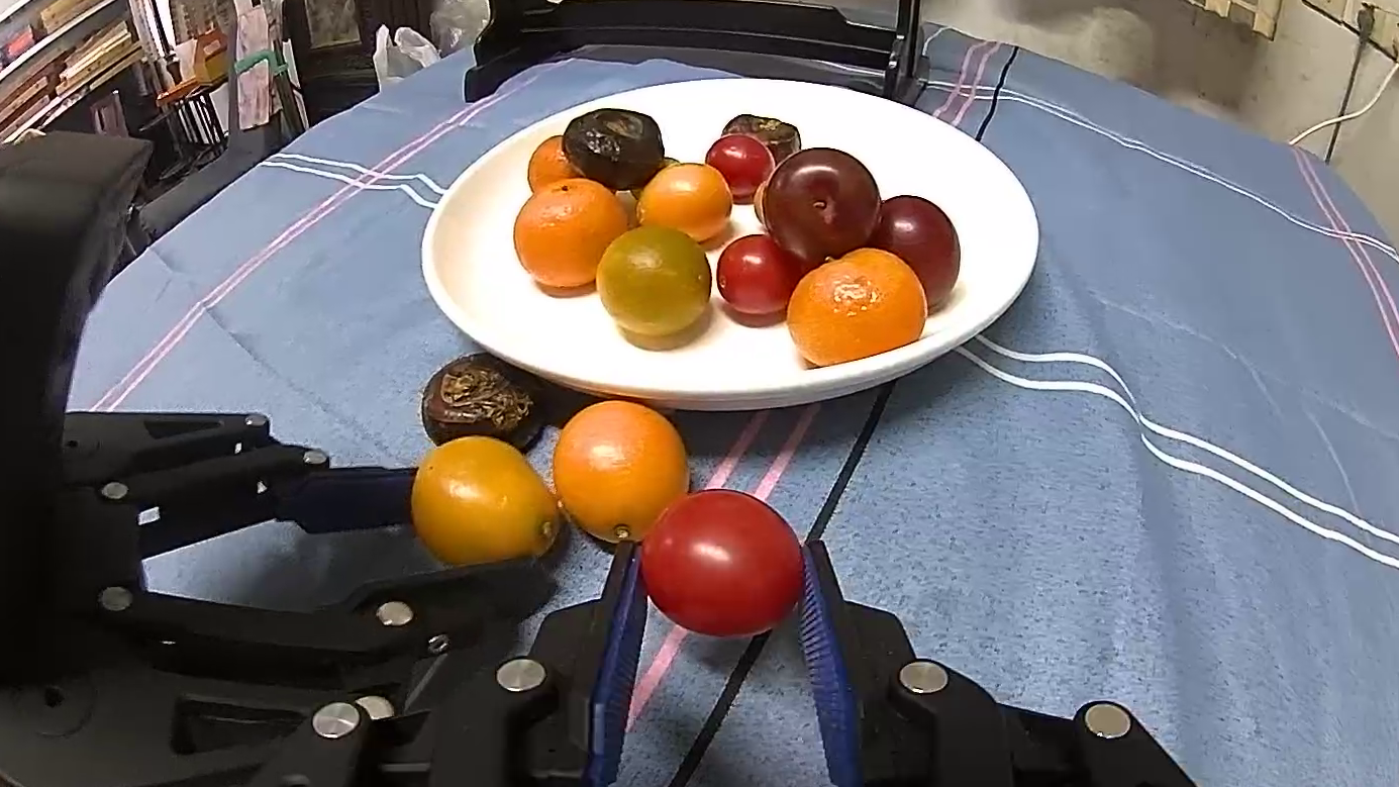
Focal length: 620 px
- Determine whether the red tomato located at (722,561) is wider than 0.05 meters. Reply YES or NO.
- NO
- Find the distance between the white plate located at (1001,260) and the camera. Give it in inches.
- 8.3 inches
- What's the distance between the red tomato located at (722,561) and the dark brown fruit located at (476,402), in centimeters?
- 11.4 centimeters
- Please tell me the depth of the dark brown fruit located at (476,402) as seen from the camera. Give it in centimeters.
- 18.6 centimeters
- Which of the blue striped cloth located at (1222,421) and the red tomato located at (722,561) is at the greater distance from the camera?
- the blue striped cloth
